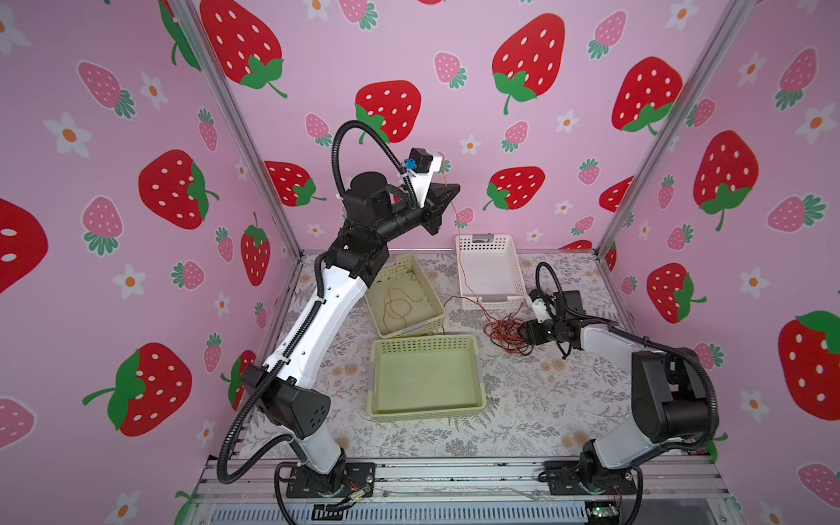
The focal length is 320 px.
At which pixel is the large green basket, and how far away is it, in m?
(412, 377), 0.917 m
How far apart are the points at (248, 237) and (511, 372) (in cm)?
87.7
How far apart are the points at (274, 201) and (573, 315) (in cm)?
97.1
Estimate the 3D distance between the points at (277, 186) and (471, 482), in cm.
104.6
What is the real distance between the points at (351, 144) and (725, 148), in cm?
95.1
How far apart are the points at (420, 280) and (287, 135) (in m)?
0.59
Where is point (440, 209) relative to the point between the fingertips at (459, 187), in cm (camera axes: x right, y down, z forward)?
-3.8, 5.8, -6.6
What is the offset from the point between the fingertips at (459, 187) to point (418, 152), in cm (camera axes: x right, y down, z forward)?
-7.5, -2.1, -11.8
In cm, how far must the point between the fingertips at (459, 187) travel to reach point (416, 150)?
14.2
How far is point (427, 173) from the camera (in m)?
0.53
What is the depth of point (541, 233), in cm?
121.9
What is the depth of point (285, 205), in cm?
109.5
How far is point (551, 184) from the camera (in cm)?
106.3
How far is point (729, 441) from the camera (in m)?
0.75
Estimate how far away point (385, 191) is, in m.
0.50
